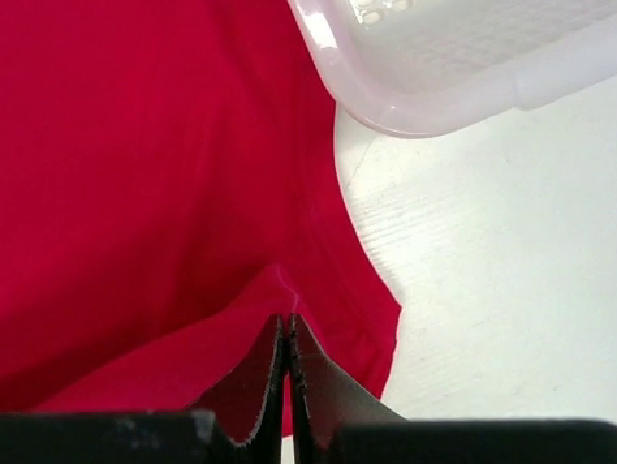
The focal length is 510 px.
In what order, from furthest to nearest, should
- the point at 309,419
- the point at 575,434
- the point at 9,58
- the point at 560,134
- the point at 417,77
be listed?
the point at 560,134
the point at 9,58
the point at 417,77
the point at 309,419
the point at 575,434

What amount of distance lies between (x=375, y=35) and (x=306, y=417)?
22.7 cm

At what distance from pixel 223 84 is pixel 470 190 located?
15.0 cm

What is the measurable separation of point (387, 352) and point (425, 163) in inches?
4.43

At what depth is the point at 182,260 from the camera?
0.280 metres

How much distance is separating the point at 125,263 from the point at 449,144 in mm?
190

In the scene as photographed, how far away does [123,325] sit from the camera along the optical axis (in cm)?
28.2

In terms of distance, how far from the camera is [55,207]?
26.5 centimetres

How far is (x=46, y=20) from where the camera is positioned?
24.5 centimetres

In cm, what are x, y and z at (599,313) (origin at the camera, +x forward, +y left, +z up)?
(32.8, -18.5, -5.2)

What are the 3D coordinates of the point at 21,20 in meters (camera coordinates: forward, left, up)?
(0.243, 0.138, 0.102)

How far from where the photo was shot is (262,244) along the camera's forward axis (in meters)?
0.284

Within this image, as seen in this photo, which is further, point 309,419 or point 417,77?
point 417,77

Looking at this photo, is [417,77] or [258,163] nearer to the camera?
[417,77]

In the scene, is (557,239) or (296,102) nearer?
(296,102)

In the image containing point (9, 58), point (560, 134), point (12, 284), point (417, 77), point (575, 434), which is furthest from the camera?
point (560, 134)

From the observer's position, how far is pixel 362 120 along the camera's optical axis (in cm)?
17.6

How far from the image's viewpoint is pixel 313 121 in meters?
0.272

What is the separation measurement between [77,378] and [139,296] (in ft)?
0.199

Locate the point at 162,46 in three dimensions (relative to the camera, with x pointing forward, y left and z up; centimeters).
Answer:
(25.5, 7.3, 9.2)

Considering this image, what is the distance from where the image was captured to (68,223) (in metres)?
0.267

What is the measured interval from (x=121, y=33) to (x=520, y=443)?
267 mm

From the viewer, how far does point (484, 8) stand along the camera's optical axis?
25.5 cm
